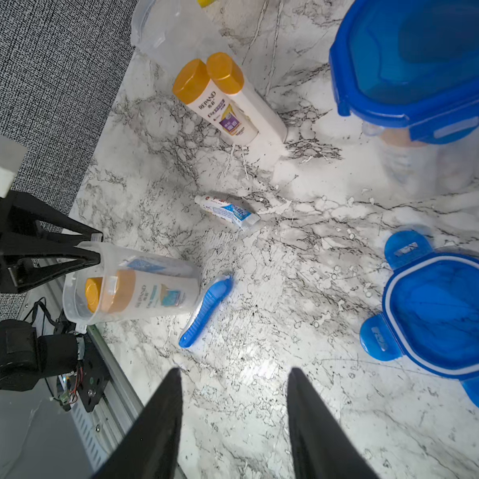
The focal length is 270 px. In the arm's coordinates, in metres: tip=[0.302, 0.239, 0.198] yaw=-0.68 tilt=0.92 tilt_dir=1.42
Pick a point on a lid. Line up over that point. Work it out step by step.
Lid: pixel (421, 57)
Going straight down, the gripper lands at: (351, 346)
Offset right in the image ≈ 0.077 m
Offset up in the image ≈ 0.133 m
Image right, in the arm's axes = (cos(yaw), sin(yaw)) = (cos(-0.68), sin(-0.68)) = (0.778, -0.629)
Image up, in the arm's axes = (-sin(yaw), cos(yaw)) = (0.629, 0.778)
Move = offset right × image right + offset up × image up = 0.077 × (0.778, -0.629) + 0.133 × (0.629, 0.778) = (0.144, 0.055) m
Target = tip + move = (0.302, 0.239) + (0.144, 0.055) = (0.446, 0.294) m
Length of the move = √(0.144² + 0.055²) = 0.154 m
Lined up before the move (within 0.02 m)? 0.154 ≥ 0.02, so no
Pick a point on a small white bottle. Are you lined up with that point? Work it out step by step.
Small white bottle: pixel (195, 88)
Going straight down, the gripper lands at: (351, 346)
Offset right in the image ≈ -0.097 m
Offset up in the image ≈ 0.228 m
Image right, in the arm's axes = (cos(yaw), sin(yaw)) = (cos(-0.68), sin(-0.68)) = (0.778, -0.629)
Image up, in the arm's axes = (-sin(yaw), cos(yaw)) = (0.629, 0.778)
Move = offset right × image right + offset up × image up = -0.097 × (0.778, -0.629) + 0.228 × (0.629, 0.778) = (0.068, 0.238) m
Target = tip + move = (0.302, 0.239) + (0.068, 0.238) = (0.370, 0.477) m
Length of the move = √(0.068² + 0.238²) = 0.248 m
Lined up (within 0.02 m)? 0.248 ≥ 0.02, so no
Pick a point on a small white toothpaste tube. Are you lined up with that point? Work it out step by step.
Small white toothpaste tube: pixel (246, 220)
Going straight down, the gripper lands at: (351, 346)
Offset right in the image ≈ -0.101 m
Offset up in the image ≈ 0.128 m
Image right, in the arm's axes = (cos(yaw), sin(yaw)) = (cos(-0.68), sin(-0.68)) = (0.778, -0.629)
Image up, in the arm's axes = (-sin(yaw), cos(yaw)) = (0.629, 0.778)
Move = offset right × image right + offset up × image up = -0.101 × (0.778, -0.629) + 0.128 × (0.629, 0.778) = (0.002, 0.163) m
Target = tip + move = (0.302, 0.239) + (0.002, 0.163) = (0.304, 0.402) m
Length of the move = √(0.002² + 0.163²) = 0.163 m
Lined up (within 0.02 m)? 0.163 ≥ 0.02, so no
